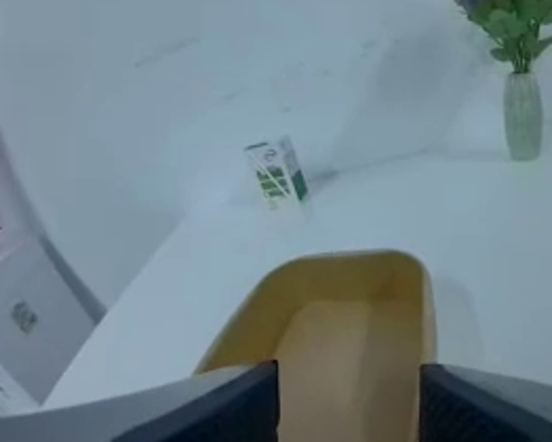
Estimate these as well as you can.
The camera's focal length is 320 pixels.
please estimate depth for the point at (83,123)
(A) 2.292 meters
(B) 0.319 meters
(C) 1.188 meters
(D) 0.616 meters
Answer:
D
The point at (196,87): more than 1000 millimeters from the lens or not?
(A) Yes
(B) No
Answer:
B
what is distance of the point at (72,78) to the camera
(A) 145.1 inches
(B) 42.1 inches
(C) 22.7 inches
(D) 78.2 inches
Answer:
C
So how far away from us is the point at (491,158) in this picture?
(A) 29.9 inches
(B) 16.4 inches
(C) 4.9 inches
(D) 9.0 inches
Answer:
B
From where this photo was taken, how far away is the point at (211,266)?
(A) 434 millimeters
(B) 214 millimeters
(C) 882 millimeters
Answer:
A
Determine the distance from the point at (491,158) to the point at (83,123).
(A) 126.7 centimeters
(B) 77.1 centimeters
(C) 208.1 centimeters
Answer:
B
